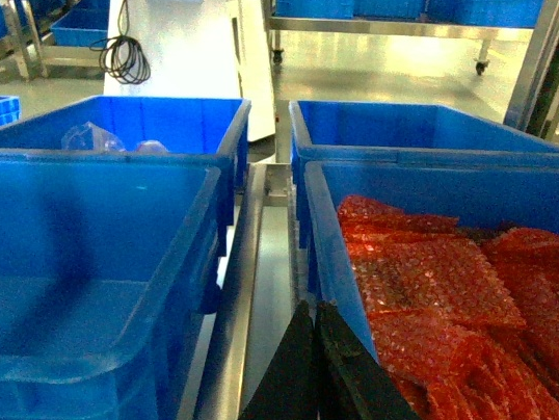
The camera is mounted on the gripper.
**Question:** Any idea how far the point at [178, 11] is from the box located at [74, 218]? Measure in centimeters.
**Answer:** 85.3 centimeters

**Question:** How far back from the lens is the box located at [74, 218]? Measure in centimeters.
**Answer:** 49.3 centimeters

**Question:** Farther one, the point at [95, 101] or the point at [372, 218]?
**Answer:** The point at [95, 101]

